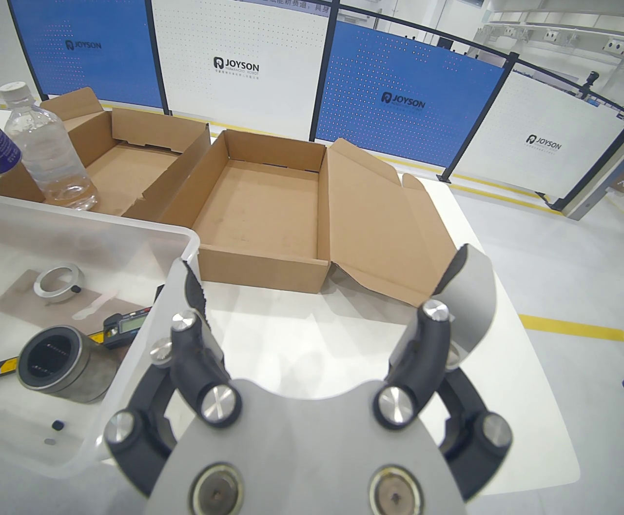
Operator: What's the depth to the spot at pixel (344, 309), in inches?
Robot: I'd say 12.3 in.
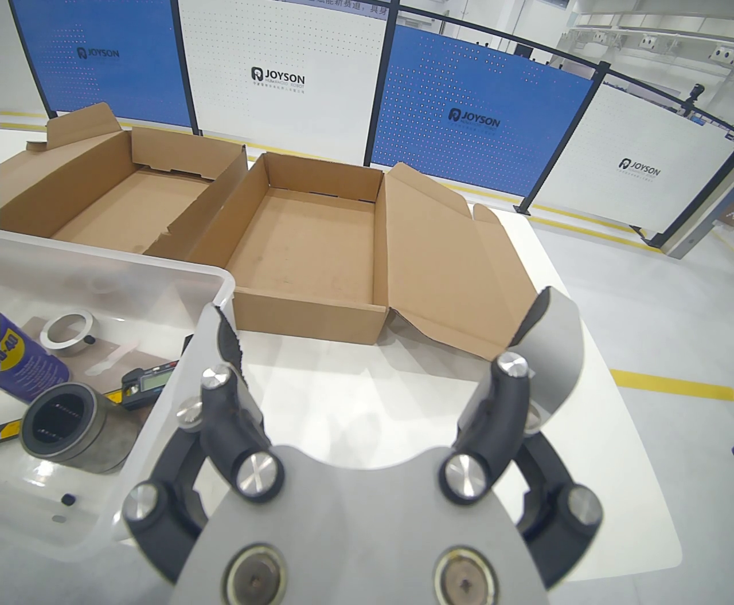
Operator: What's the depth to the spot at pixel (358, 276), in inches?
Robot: I'd say 15.4 in.
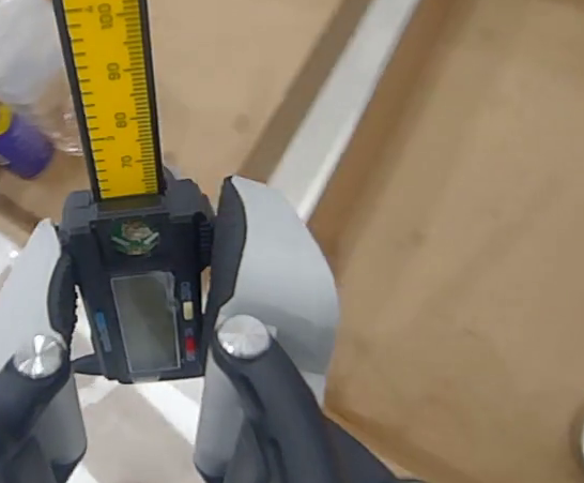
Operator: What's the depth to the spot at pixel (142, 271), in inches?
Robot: I'd say 4.6 in.
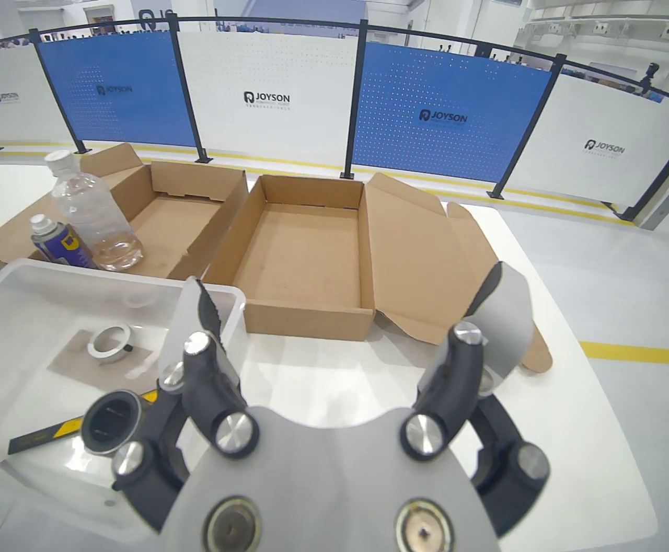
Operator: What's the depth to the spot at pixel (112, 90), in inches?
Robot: I'd say 84.1 in.
